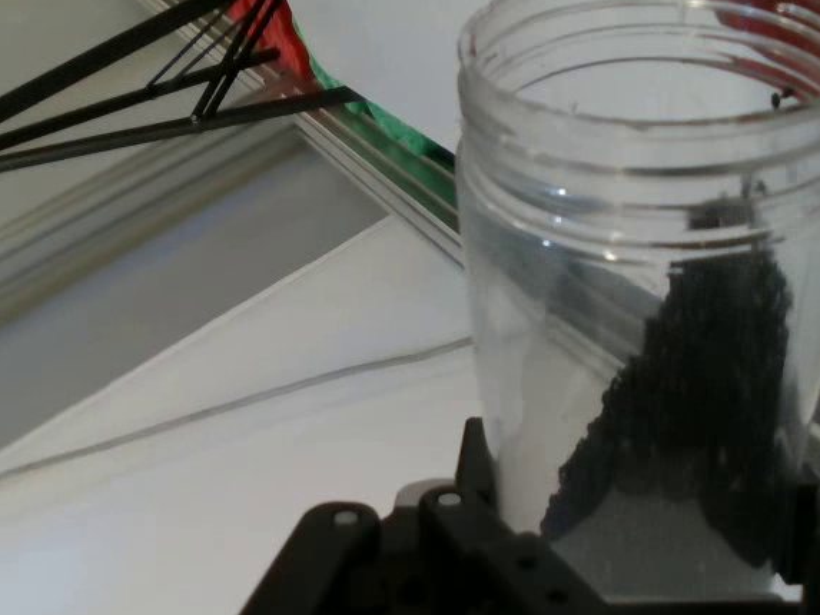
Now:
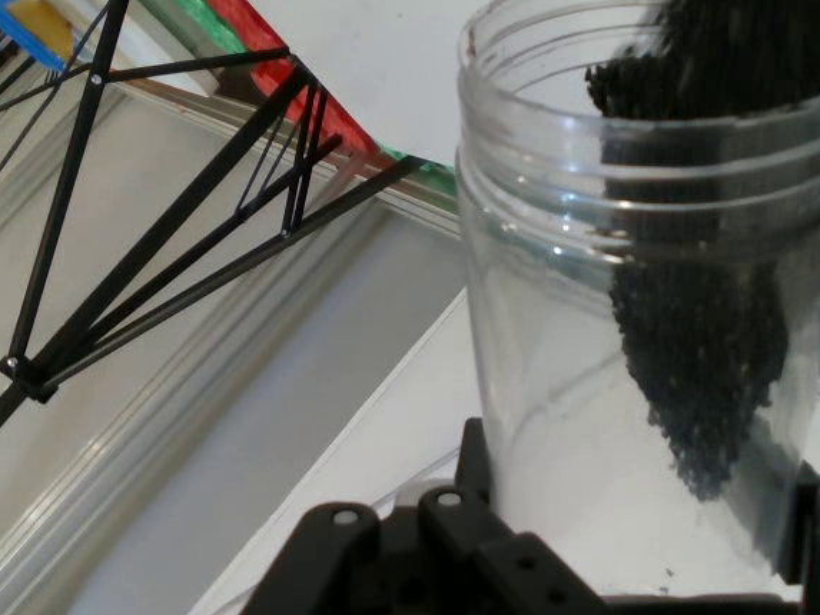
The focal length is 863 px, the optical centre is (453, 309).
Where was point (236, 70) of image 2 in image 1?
out of view
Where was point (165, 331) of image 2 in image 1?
[31, 183]
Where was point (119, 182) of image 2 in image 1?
[28, 22]
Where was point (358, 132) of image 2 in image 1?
[298, 53]
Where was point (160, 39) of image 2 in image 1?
out of view
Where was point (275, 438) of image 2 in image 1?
[117, 322]
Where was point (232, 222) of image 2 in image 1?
[141, 94]
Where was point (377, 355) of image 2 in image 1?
[247, 273]
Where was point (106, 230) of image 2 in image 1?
out of view
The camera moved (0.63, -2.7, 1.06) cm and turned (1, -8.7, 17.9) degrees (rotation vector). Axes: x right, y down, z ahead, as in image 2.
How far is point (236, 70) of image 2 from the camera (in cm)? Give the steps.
Match in image 1: out of view, so can't triangulate
Depth by eye ≈ 158.7 cm
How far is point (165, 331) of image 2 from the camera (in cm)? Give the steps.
Match in image 1: (31, 183)
Lens distortion: small
Without the rotation = (31, 183) rotated by (-1, 8.7, -17.9) degrees = (167, 313)
Shift in y = 313 - 331 = -18 px
Pixels from centre = 313 - 309 = 4 px
Depth = (focal length · move down - pixels from centre · move ahead) / shift = (863 · (-2.7) - 4 · 1.06) / (-18) = (-2330.1 - 4.24) / (-18) = -2334.34 / (-18) = 129.7 cm
